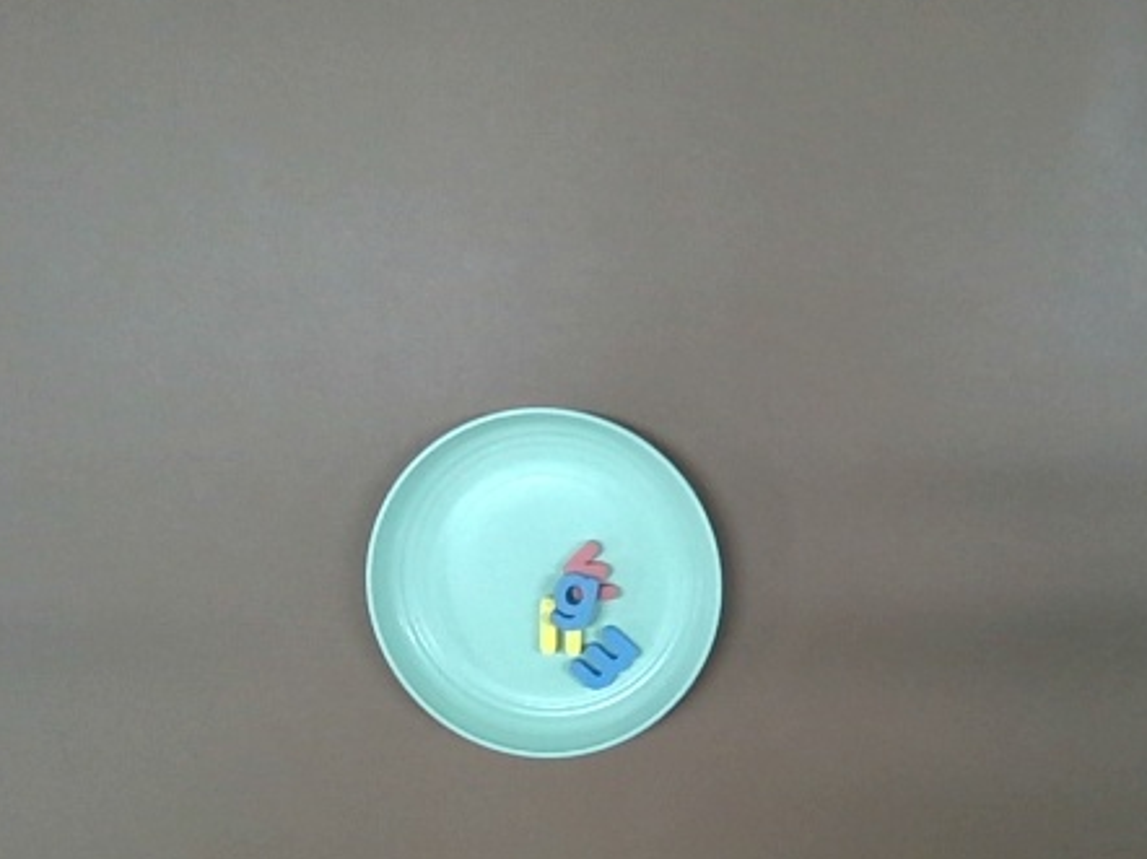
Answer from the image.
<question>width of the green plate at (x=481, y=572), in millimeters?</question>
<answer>The span of the green plate at (x=481, y=572) from edge to edge is 200 millimeters.</answer>
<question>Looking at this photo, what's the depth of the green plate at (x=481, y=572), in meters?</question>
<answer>Measured from the camera, the green plate at (x=481, y=572) is 0.585 meters away.</answer>
